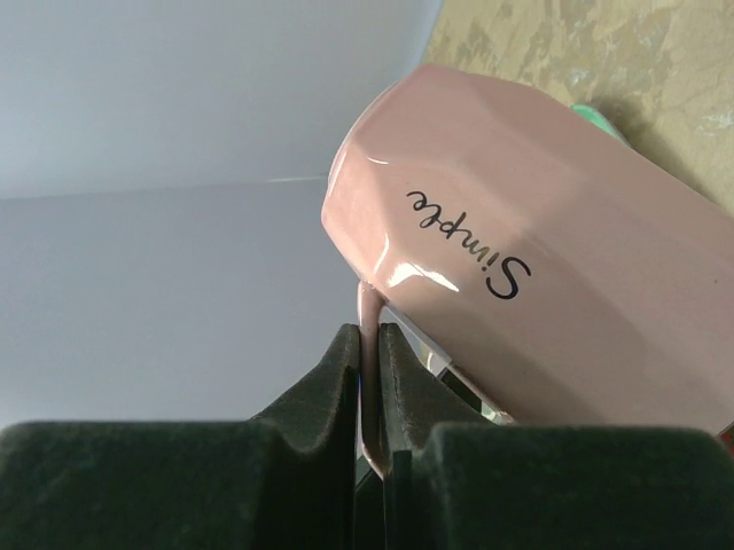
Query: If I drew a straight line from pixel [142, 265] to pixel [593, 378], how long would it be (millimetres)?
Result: Just about 854 millimeters.
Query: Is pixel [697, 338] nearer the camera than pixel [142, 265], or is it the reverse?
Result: Closer: pixel [697, 338]
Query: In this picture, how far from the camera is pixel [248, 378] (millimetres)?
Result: 807 millimeters from the camera.
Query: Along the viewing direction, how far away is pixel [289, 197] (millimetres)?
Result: Approximately 944 millimeters.
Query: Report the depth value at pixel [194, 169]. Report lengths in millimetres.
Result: Roughly 875 millimeters.
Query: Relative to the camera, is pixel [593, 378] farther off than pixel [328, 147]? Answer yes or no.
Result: no
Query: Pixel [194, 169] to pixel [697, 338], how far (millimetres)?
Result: Just about 875 millimeters.
